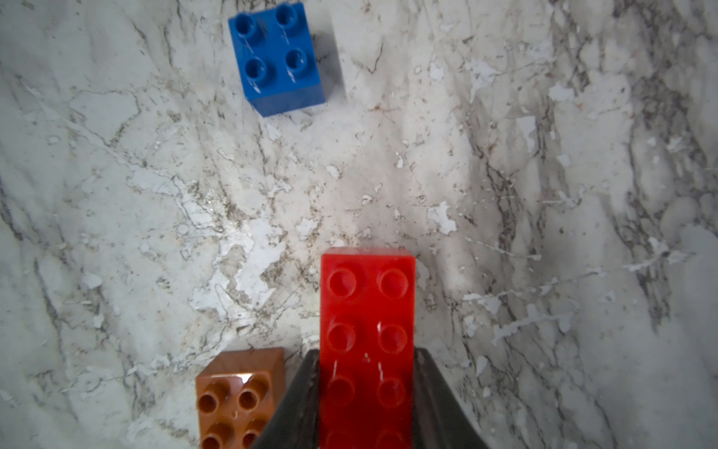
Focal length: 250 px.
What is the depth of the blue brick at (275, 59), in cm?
9.9
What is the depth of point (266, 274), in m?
0.122
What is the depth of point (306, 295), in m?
0.123
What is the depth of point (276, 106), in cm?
11.2
